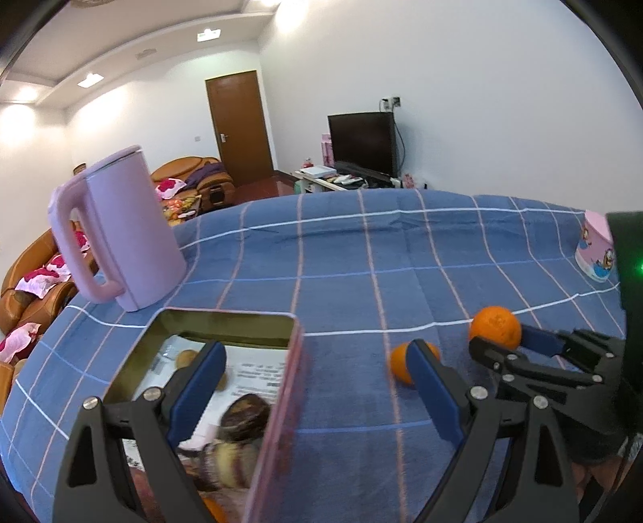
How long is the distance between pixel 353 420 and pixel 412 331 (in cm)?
9.9

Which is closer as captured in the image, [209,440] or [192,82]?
[209,440]

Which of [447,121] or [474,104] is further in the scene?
[447,121]

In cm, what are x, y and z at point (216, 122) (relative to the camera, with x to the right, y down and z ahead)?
(-161.0, -250.8, 323.4)

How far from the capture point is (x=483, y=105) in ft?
2.455

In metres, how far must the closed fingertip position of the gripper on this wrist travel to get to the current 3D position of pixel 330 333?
0.096

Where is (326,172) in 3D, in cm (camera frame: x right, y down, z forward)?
(9.8, -87.1, 196.0)

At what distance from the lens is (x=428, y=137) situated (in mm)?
1183

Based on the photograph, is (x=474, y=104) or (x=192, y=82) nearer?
(x=474, y=104)

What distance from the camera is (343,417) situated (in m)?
0.156

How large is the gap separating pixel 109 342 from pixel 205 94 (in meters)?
4.290

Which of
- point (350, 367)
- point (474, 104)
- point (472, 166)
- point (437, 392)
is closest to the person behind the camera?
point (437, 392)

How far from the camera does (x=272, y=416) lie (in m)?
0.119

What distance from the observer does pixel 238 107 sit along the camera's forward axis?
3.264 meters

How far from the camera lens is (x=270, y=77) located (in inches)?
112.97

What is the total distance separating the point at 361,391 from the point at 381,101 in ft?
5.861

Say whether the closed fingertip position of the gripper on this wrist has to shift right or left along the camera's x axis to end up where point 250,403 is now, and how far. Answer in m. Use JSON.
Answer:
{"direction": "left", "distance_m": 0.043}

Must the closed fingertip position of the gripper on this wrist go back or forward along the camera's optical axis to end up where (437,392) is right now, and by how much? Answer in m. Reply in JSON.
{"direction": "back", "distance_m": 0.055}

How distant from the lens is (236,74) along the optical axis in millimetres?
2935

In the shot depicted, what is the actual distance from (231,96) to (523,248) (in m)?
4.407

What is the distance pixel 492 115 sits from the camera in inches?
28.97

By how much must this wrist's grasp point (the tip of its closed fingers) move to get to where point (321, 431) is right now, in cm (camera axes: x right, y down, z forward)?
(0.5, 7.5, 1.8)

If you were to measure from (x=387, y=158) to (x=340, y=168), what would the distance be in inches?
22.99

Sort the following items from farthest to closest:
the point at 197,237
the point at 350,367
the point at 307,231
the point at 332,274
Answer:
the point at 197,237 → the point at 307,231 → the point at 332,274 → the point at 350,367

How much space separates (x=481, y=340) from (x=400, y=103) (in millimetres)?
1655

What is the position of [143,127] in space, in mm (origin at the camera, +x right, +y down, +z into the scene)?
(-2716, -2347, 2666)

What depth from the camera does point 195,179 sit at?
288.1 centimetres
